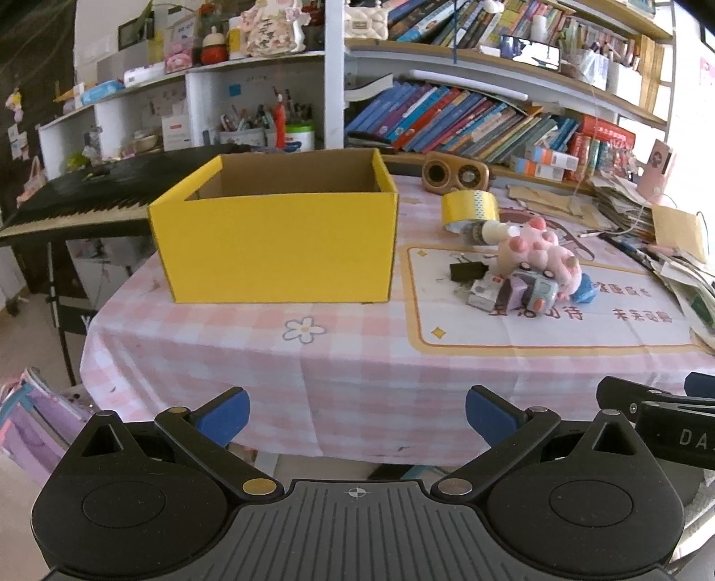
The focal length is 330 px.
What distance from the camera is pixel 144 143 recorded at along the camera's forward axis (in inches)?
32.27

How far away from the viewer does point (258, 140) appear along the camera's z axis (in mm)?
831

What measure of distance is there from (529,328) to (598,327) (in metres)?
0.10

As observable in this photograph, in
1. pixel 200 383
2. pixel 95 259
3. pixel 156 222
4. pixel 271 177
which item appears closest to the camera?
pixel 156 222

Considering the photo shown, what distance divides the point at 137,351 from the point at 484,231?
1.420 ft

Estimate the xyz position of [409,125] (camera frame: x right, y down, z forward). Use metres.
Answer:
(0.124, -0.456, 0.734)

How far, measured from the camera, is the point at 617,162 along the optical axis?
63.9 centimetres

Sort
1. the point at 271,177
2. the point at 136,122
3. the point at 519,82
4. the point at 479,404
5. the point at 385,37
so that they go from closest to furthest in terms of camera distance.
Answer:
the point at 479,404
the point at 271,177
the point at 385,37
the point at 519,82
the point at 136,122

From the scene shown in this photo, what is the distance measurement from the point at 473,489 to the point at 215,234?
29.4 centimetres

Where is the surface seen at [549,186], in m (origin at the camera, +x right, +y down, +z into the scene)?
(0.491, -0.317, 0.718)

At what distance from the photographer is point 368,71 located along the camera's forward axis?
0.80 meters

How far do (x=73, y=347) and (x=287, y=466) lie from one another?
1206mm

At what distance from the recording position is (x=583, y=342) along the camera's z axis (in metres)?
0.30

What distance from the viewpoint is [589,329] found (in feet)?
1.05

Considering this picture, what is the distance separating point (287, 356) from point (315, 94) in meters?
0.88

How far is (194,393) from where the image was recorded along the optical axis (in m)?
0.34

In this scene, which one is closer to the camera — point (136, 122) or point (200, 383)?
point (200, 383)

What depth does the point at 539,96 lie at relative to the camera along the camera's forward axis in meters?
0.69

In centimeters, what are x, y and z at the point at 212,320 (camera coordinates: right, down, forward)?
(-14.7, 1.2, 31.3)

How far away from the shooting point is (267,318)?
1.040 feet

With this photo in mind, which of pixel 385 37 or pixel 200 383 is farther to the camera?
pixel 385 37

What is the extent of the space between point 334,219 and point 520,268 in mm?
209

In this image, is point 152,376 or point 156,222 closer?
point 156,222
